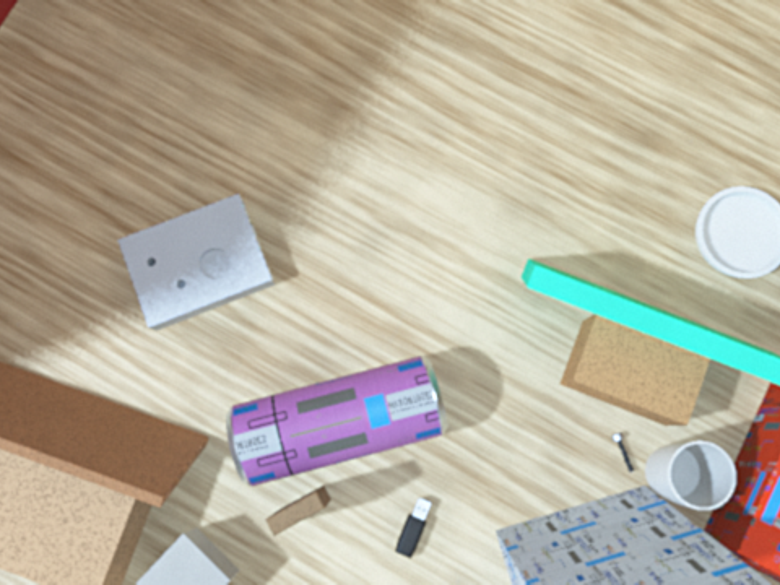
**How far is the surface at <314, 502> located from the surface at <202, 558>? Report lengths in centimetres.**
8.4 centimeters

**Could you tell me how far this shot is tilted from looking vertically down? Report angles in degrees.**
9 degrees

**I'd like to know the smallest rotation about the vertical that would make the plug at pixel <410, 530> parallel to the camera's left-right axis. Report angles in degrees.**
67 degrees

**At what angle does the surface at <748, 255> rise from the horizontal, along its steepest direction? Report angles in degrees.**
0 degrees

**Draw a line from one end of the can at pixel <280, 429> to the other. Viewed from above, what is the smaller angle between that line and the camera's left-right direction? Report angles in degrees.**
15 degrees

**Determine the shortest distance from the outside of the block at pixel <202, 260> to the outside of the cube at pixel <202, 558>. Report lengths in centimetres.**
13.4 centimeters

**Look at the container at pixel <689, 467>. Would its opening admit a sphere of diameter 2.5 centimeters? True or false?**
True

